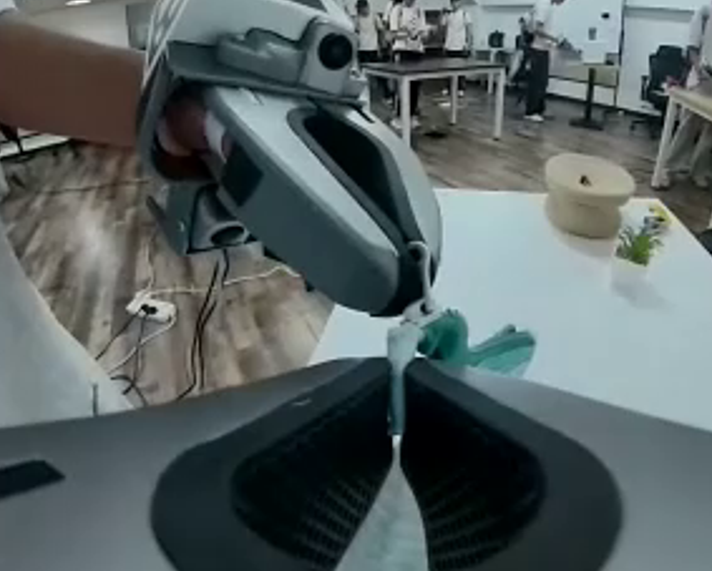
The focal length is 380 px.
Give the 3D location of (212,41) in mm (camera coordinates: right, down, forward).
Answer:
(-64, -98, 135)

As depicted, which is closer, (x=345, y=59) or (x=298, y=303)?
(x=345, y=59)

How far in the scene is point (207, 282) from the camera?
193.0 centimetres

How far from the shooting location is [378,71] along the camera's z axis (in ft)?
9.69

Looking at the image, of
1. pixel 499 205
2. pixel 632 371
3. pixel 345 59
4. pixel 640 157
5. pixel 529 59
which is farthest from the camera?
pixel 529 59

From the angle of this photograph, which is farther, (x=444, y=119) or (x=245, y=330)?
(x=444, y=119)

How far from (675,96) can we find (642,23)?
278.1 centimetres

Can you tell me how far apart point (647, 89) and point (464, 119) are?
2385mm

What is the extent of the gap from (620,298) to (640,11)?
17.448ft

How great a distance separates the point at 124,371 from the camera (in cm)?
148.6

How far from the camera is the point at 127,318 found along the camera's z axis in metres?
1.73

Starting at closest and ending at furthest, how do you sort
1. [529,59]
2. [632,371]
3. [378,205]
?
[378,205], [632,371], [529,59]

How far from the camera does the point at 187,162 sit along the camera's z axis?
16.6cm

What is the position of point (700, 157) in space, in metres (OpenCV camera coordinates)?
(2.753, -0.847, 2.216)

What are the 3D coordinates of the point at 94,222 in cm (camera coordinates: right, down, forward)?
(-189.9, -35.2, 251.7)

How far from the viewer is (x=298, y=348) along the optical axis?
61.70 inches

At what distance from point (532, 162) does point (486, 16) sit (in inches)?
154.24

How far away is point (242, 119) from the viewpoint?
0.12 meters

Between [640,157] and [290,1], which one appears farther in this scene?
[640,157]

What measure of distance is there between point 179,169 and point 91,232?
2855 mm

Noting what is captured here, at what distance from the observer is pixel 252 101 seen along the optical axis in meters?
0.13

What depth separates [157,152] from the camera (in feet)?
0.50

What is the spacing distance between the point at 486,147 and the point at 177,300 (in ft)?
9.49
